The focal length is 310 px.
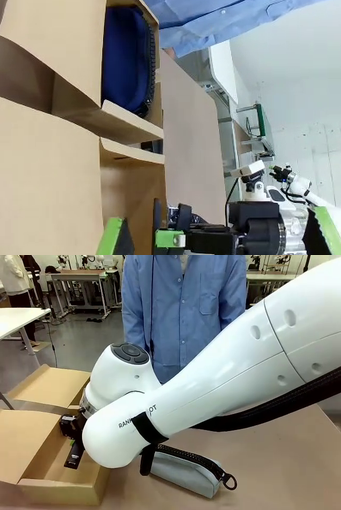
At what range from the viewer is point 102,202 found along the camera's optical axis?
1.573 feet

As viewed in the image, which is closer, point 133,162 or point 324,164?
point 133,162

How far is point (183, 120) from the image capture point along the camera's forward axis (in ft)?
2.918

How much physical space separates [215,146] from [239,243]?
0.770 m

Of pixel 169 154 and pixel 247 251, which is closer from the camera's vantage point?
pixel 247 251

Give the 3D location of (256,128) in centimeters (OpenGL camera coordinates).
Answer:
(70.7, -0.8, -247.6)

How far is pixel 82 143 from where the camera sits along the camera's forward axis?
0.316m

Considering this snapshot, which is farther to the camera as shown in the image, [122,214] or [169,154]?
[169,154]

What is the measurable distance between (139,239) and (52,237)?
29.0 centimetres

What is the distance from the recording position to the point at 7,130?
0.206 m

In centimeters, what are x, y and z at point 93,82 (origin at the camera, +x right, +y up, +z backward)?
(-9.2, 5.4, -36.1)

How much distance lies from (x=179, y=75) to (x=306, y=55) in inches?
107.24

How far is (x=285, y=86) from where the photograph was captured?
11.602ft

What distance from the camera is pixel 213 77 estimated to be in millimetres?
1521

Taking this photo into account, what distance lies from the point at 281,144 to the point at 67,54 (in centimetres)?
337.9

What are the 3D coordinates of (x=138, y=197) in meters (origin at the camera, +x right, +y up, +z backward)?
(-0.055, -0.118, -0.519)

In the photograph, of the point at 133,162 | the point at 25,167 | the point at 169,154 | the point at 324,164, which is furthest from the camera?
the point at 324,164

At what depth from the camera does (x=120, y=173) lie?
534mm

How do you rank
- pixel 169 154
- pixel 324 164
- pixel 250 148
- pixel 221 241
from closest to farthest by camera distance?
pixel 221 241
pixel 169 154
pixel 250 148
pixel 324 164

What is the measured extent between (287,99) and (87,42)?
3.470m

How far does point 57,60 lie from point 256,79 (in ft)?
11.744

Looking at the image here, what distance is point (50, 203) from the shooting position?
9.56 inches

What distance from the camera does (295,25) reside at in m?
2.741
